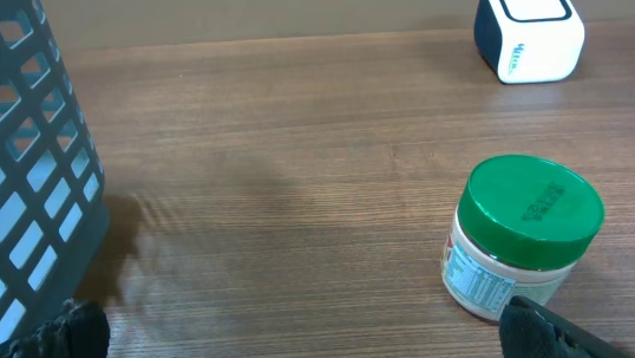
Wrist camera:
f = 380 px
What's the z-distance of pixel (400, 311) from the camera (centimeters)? 24.9 cm
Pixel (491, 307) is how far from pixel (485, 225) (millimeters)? 62 mm
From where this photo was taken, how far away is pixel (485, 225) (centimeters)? 20.0 cm
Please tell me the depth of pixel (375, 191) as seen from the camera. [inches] 13.1 in
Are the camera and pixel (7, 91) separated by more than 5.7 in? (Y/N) Y
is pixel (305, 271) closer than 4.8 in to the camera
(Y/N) N
